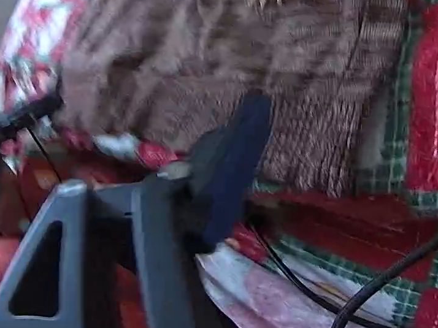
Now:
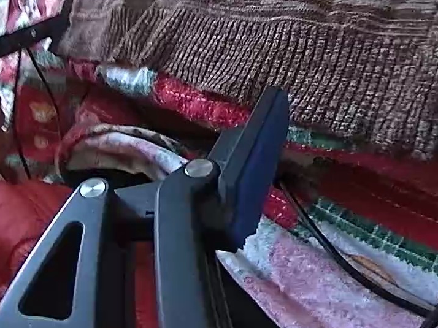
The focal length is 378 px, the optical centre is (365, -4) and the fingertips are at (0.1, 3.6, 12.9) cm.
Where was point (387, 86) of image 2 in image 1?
[307, 138]
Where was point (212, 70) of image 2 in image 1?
[181, 133]
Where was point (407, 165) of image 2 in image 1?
[338, 203]
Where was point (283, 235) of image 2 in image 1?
[254, 267]
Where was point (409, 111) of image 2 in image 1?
[323, 159]
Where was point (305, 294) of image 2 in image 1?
[276, 316]
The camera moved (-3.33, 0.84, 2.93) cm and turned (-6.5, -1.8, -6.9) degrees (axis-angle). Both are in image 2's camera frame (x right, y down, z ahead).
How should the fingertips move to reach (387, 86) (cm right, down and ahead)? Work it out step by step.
In image 1: (307, 138)
Lens distortion: significant, but it mostly cancels in the depth
With the camera's turn undone = (307, 138) rotated by (6.5, 1.8, 6.9) degrees = (307, 84)
Shift in x = 307 - 387 = -80 px
Pixels from centre = 307 - 365 = -58 px
Depth = (focal length * move right - pixels from centre * move ahead) / shift = (378 * (-3.33) - (-58) * 2.93) / (-80) = (-1258.74 - (-169.94)) / (-80) = -1088.8 / (-80) = 13.6 cm
Right of the camera = (x - centre x) * depth / focal length = (387 - 365) * 13.6 / 378 = 0.8 cm
Down from the camera = (y - centre y) * depth / focal length = (86 - (-4)) * 13.6 / 378 = 3.2 cm
Offset = (right, down, depth) - fingertips = (0.8, 3.2, 13.6) - (0.1, 3.6, 12.9) = (0.7, -0.4, 0.7) cm
Between the fingers? maybe
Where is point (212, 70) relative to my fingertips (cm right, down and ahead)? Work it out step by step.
In image 1: (181, 133)
Lens distortion: too large to triangulate
Depth ≈ 16.9 cm
Right of the camera ≈ -7.4 cm
Down from the camera ≈ 3.6 cm
Offset = (right, down, depth) - fingertips = (-7.4, 3.6, 16.9) - (0.1, 3.6, 12.9) = (-7.5, 0.0, 4.0) cm
Between the fingers? no
